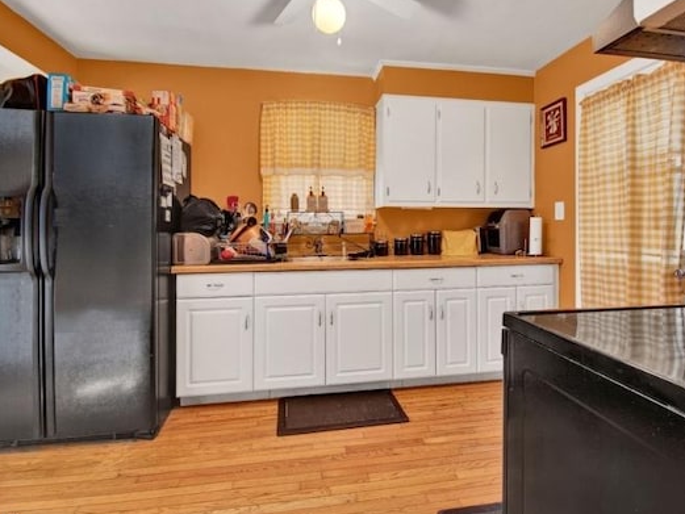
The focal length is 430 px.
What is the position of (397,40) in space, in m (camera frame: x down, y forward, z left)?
(-1.49, 2.95, -0.38)

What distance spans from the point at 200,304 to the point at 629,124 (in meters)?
2.73

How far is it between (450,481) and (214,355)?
5.13 feet

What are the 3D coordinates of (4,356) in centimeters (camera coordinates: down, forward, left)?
(51, 232, 172)

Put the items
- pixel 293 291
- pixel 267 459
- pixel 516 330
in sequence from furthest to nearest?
1. pixel 293 291
2. pixel 267 459
3. pixel 516 330

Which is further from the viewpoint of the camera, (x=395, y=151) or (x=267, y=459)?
(x=395, y=151)

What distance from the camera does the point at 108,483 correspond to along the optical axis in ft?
6.63

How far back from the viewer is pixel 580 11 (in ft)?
8.18

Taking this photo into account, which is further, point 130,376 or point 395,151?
point 395,151

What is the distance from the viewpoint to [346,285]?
112 inches

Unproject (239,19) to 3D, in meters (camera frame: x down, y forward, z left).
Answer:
(-1.47, 2.70, 0.63)

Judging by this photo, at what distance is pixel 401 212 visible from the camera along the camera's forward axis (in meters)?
3.56

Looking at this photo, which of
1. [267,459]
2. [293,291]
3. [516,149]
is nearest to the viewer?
[267,459]

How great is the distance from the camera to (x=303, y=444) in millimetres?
2291

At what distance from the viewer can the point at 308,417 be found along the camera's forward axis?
2607mm

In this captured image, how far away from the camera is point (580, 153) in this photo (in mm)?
2820

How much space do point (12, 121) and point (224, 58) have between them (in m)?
1.53

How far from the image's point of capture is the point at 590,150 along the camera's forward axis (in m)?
2.71

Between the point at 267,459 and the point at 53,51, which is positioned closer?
the point at 267,459

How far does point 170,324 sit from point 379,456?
4.81 feet

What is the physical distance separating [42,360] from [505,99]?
11.8 ft

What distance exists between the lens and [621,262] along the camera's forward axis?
247cm

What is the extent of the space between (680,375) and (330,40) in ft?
9.65
